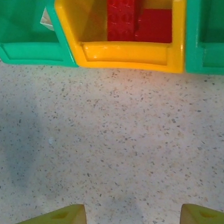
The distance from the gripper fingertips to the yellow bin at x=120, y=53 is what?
171 millimetres.
